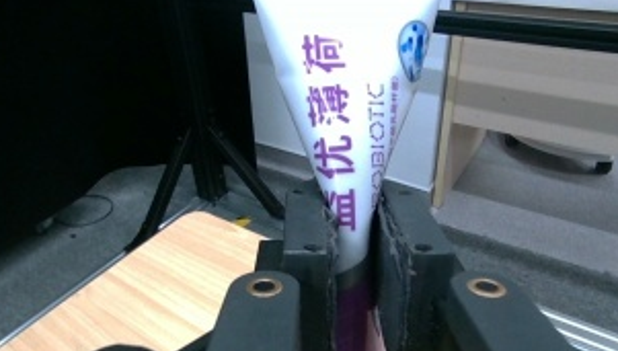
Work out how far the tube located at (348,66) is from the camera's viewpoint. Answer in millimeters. 83 mm
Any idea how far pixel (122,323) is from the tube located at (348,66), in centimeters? 42.0 cm
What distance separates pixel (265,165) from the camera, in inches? 71.8 in
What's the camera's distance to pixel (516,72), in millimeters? 1177 mm
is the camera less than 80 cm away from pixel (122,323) Yes
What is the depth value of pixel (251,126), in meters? 1.585 m
